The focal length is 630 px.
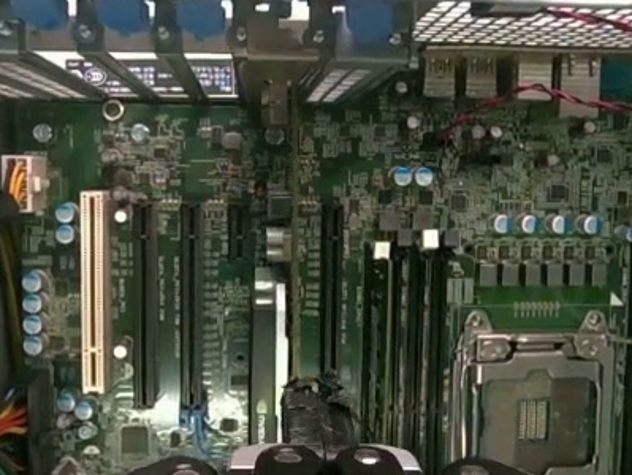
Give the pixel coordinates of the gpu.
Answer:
[268, 350]

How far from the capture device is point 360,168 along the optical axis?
27.8 centimetres

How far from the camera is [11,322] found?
10.47 inches

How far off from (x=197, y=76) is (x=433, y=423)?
0.617 ft

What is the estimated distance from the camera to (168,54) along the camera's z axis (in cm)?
16.3

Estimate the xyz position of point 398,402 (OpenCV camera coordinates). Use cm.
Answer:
(3.7, 7.5, 28.7)

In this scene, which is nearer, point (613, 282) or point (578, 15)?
point (578, 15)

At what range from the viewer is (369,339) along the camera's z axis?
0.932 feet

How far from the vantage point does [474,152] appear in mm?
280

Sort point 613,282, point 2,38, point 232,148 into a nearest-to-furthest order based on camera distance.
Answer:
point 2,38 → point 232,148 → point 613,282

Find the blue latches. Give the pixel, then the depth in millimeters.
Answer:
(121, 10), 147 millimeters

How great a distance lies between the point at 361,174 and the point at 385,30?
0.123 m

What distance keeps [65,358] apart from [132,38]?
0.164 meters

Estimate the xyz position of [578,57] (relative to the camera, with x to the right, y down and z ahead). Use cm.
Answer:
(10.5, -7.2, 25.2)

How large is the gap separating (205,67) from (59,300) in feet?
0.459

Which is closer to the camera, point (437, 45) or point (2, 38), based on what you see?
point (2, 38)

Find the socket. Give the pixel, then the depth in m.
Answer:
(537, 414), 0.294 m

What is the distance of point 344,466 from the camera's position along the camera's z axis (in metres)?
0.110

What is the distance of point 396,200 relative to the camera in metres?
0.280

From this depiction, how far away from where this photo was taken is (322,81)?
204mm
